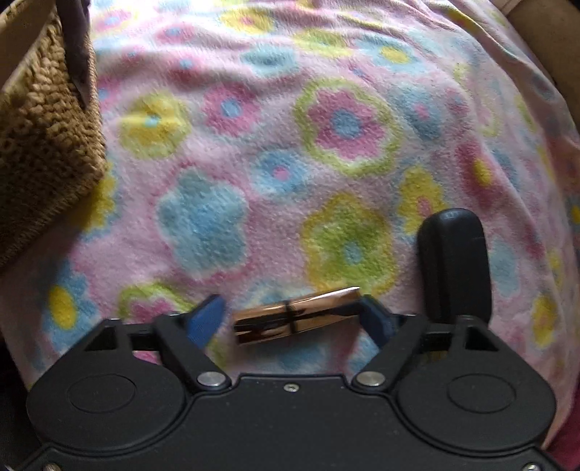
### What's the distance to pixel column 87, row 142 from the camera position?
The camera is 10.4 centimeters from pixel column 87, row 142.

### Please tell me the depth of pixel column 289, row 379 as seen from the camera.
Maybe 6.1 centimeters.

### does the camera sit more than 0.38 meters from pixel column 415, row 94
no

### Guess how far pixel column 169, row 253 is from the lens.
Around 14.5 centimeters.

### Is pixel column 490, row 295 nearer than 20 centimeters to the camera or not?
yes

